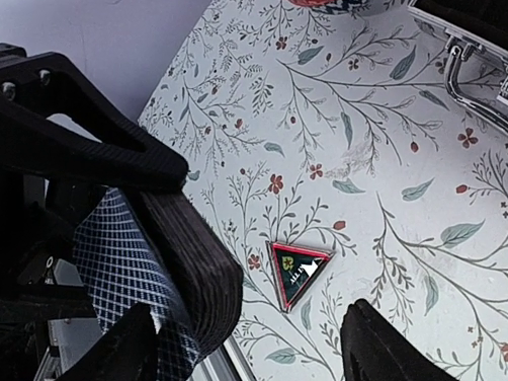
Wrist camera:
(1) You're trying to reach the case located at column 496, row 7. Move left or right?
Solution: Right.
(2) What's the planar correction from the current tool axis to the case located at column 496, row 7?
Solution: Move the gripper 183 millimeters right and 95 millimeters up.
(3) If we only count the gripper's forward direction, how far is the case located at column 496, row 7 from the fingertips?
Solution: 153 millimeters or so.
